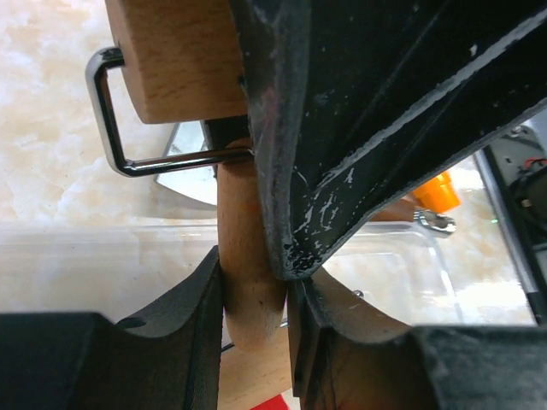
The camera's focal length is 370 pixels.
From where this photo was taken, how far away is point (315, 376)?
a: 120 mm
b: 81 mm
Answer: b
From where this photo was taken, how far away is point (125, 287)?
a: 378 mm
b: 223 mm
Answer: b
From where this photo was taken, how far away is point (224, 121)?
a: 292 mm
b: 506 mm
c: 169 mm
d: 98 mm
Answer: d
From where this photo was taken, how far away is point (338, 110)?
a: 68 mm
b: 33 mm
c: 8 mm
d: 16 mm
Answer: a
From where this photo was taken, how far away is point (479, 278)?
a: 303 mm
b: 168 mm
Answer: a
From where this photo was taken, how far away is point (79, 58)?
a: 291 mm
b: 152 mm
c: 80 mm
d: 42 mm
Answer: a
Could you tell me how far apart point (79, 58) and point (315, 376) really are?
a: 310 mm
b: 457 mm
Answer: a
